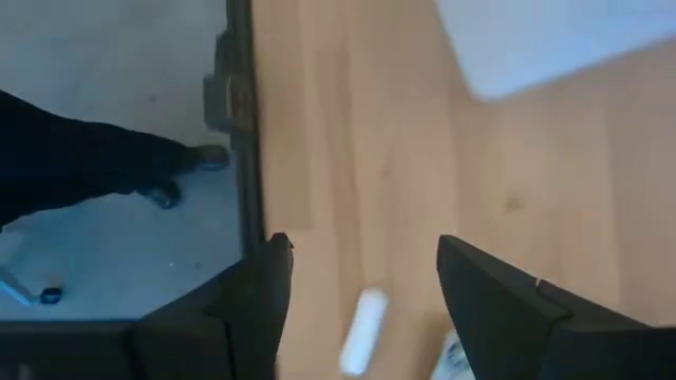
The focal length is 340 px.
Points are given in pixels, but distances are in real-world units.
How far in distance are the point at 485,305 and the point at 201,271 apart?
1.314m

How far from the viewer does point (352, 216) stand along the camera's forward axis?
342 millimetres

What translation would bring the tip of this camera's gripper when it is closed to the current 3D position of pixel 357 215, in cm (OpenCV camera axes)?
(1.0, 0.9, 23.2)

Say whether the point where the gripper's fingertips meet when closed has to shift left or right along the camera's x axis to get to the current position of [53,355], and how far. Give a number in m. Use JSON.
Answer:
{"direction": "left", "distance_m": 0.040}

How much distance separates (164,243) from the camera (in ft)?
4.149

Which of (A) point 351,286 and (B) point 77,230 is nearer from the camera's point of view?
(A) point 351,286

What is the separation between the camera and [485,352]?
80mm

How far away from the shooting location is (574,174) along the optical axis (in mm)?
314

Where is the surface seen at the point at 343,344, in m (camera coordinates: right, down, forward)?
(0.007, 0.159, 0.345)

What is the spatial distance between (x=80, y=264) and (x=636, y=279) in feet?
5.358

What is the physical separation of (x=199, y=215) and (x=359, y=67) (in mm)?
1072

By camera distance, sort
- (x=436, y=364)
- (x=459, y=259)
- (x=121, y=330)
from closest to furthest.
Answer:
(x=121, y=330) < (x=459, y=259) < (x=436, y=364)

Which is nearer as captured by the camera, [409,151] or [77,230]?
[409,151]

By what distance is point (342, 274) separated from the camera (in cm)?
34.4

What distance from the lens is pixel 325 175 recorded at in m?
0.345

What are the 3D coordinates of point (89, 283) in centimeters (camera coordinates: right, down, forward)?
(-96.1, 37.0, 130.9)

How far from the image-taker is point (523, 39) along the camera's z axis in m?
0.317

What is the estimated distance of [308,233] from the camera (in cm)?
34.8

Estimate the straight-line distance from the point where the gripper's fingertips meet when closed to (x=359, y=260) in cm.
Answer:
23.9

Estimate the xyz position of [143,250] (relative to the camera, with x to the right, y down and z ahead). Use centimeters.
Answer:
(-73.0, 23.6, 127.6)

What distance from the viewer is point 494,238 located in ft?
1.063

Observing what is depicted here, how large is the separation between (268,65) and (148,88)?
3.771 ft

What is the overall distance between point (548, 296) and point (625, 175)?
332 millimetres

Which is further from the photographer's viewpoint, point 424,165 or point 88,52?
point 88,52

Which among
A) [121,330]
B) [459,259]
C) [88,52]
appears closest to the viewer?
[121,330]

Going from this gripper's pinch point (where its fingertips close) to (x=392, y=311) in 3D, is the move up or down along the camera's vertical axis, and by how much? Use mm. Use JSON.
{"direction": "down", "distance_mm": 104}

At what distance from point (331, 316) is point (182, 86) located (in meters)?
1.187
